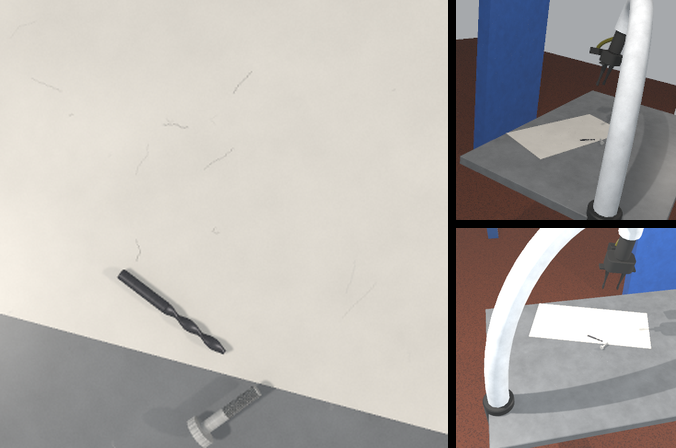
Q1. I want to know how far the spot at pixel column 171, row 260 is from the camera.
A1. ~31.3 cm

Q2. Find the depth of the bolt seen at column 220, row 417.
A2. ~30.3 cm

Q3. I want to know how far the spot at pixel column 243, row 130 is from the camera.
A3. ~30.9 cm

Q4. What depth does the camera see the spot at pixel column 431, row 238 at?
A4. ~30.5 cm

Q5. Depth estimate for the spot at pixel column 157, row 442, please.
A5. ~31.7 cm

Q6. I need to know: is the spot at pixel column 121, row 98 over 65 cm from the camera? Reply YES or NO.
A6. NO

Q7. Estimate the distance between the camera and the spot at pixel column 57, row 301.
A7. ~31.7 cm

